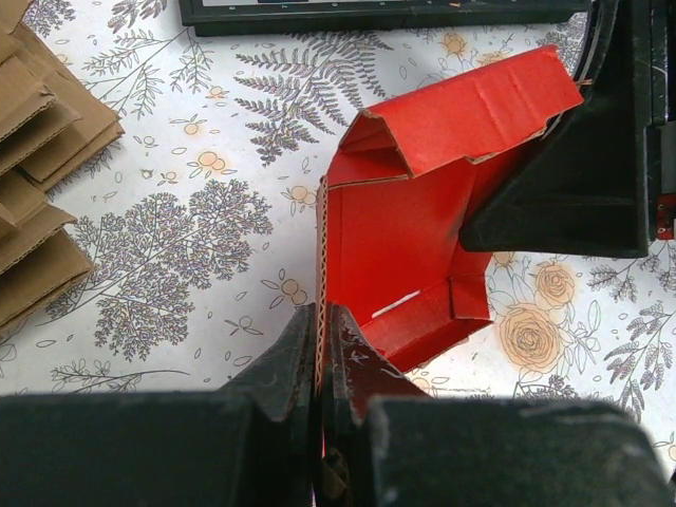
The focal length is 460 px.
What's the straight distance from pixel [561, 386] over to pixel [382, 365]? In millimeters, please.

218 mm

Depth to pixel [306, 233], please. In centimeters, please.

27.2 cm

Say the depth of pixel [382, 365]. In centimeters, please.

9.1 cm

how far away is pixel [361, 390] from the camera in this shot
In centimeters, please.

7.8 cm

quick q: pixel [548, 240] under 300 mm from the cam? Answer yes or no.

Yes

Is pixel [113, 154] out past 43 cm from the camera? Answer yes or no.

No

